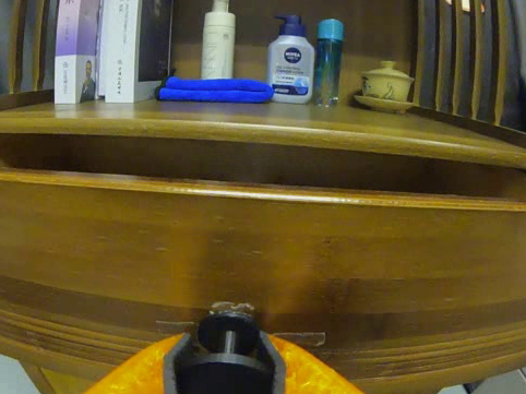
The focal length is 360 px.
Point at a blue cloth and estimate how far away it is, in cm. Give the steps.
Location: (204, 85)
Edges: (165, 83), (270, 86)
Apparent size = sqrt((270 - 165)**2 + (86 - 83)**2) = 105 px
True size ~ 12.5 cm
Depth = focal length * true size / apparent size = 360 * 12.5 / 105 = 42.9 cm
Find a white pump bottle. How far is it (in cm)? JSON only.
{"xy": [218, 27], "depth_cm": 42.6}
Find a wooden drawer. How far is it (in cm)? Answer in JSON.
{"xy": [58, 243], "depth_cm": 14.6}
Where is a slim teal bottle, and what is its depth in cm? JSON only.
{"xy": [330, 27], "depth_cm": 42.2}
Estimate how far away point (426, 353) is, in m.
0.157
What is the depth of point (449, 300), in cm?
14.4
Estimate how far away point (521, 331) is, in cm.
15.0
